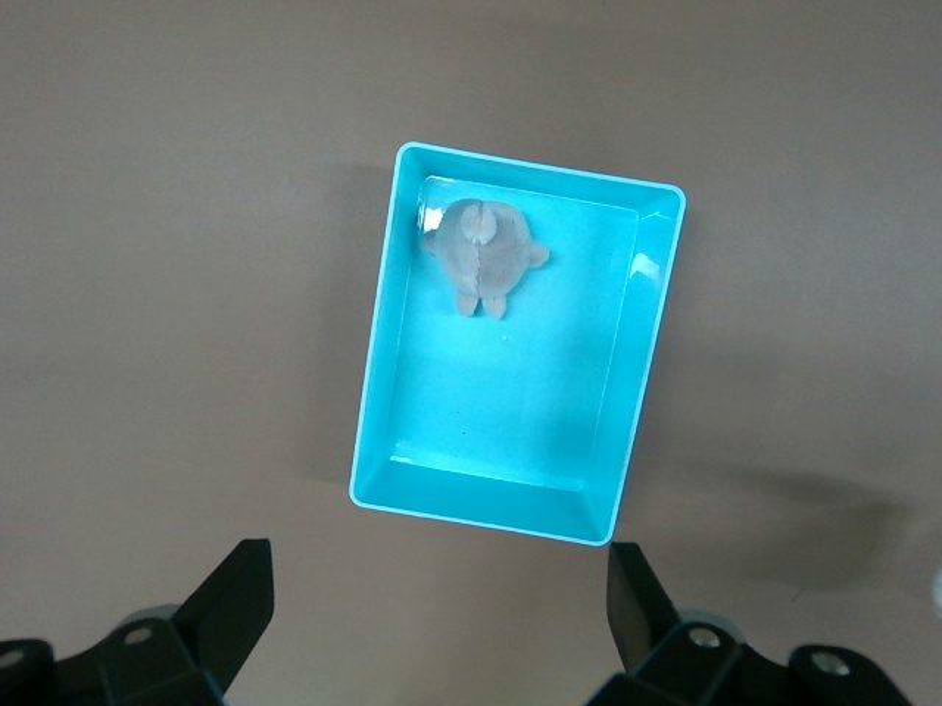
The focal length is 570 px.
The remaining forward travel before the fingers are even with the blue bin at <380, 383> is 15.1 inches.
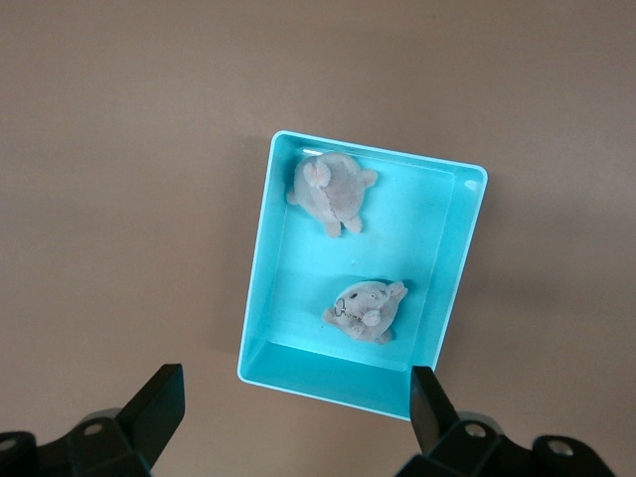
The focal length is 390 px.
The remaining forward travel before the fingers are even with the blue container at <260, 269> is 13.0 inches.
